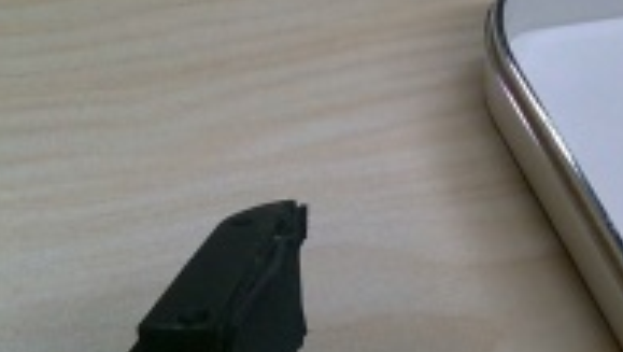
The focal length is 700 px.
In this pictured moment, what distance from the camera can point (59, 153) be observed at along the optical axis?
151 millimetres

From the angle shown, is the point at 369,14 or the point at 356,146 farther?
the point at 369,14

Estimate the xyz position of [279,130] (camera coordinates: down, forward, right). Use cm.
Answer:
(-1.0, 16.4, -0.7)

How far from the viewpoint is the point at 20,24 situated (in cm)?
16.7

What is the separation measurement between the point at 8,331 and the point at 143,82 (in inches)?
2.39

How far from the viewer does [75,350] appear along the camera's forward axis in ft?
0.428

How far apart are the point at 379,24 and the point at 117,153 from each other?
0.077 m

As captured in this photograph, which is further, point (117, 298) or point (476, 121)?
point (476, 121)

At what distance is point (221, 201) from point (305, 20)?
0.058m

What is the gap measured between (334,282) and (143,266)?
0.122 feet

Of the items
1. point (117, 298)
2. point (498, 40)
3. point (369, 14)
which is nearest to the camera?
point (117, 298)

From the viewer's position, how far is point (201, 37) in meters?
0.175

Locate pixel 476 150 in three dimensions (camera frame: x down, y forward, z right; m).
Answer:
(-0.006, 0.172, 0.041)

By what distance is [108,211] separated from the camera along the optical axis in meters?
0.146

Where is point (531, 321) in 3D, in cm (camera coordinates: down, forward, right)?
(3.2, 14.8, 4.9)

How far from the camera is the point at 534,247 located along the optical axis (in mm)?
159

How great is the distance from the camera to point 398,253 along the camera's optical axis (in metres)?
0.152

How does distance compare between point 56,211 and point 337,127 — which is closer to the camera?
point 56,211

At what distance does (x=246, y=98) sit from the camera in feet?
0.549

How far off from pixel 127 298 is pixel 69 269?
0.039 feet

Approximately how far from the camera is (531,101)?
0.150 meters

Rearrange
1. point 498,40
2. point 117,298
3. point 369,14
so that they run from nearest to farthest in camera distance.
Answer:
point 117,298, point 498,40, point 369,14

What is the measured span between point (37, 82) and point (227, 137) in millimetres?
40
